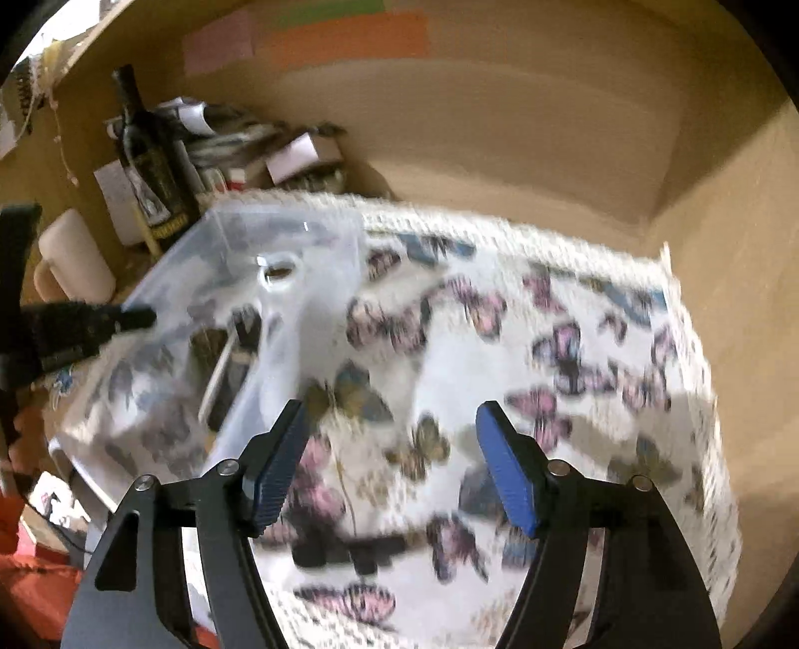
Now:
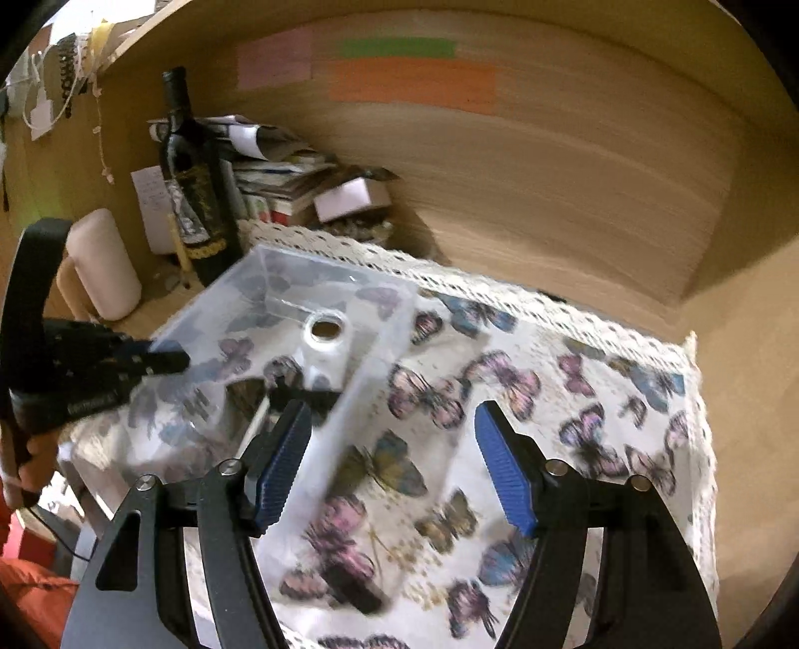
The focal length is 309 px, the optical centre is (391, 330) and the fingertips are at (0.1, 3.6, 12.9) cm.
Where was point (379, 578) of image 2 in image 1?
[351, 515]
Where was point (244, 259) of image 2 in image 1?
[201, 223]
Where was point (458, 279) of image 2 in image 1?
[412, 216]
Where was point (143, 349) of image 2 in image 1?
[111, 311]
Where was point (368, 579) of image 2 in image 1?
[339, 519]
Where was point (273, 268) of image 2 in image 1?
[233, 233]
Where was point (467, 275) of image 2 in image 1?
[421, 211]
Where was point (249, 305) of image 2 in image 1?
[212, 269]
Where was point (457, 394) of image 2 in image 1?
[417, 321]
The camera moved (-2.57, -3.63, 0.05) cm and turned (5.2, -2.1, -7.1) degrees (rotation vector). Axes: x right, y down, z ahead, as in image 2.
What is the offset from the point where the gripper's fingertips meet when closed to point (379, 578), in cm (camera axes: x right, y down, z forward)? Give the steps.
Same point in image 1: (351, 515)
Lens distortion: too large to triangulate
Estimated depth ≈ 15.1 cm
Right of the camera ≈ -0.7 cm
Down from the camera ≈ 15.9 cm
Offset = (right, down, depth) − fingertips = (-0.7, 15.9, 15.1) − (0.1, 3.6, 12.9) = (-0.8, 12.3, 2.2) cm
If I closed now, would that point be between the fingertips? no
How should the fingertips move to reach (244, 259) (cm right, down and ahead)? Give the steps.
Same point in image 1: (201, 223)
Lens distortion: too large to triangulate
Estimated depth ≈ 25.8 cm
Right of the camera ≈ -13.6 cm
Down from the camera ≈ -6.6 cm
Offset = (right, down, depth) − fingertips = (-13.6, -6.6, 25.8) − (0.1, 3.6, 12.9) = (-13.7, -10.2, 12.9) cm
If I closed now, would that point be between the fingertips? no
